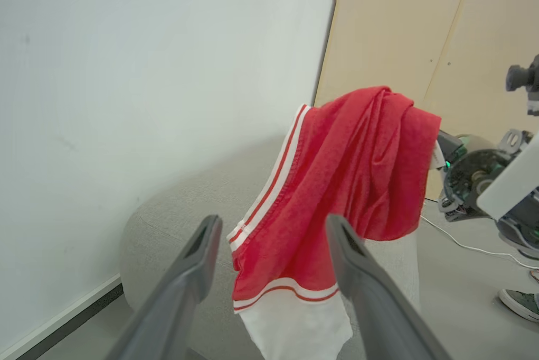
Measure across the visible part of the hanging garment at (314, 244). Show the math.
Real span ≈ 27.6 cm
Edges: (257, 347), (400, 93)
Apparent span = √((400 − 257)² + (347 − 93)²) = 291 px
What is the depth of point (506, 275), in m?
1.008
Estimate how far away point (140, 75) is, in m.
0.550
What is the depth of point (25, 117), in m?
0.393
